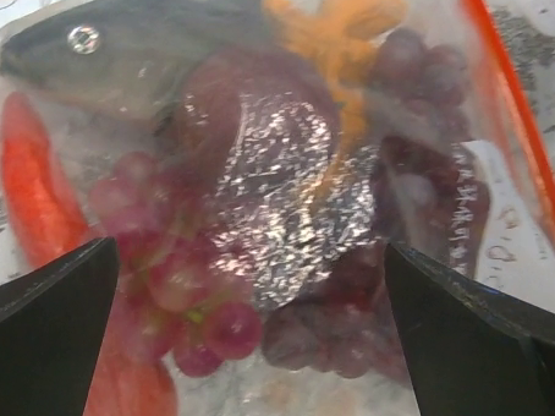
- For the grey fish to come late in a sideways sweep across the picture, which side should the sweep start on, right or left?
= right
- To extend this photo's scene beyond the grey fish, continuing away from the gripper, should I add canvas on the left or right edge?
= left
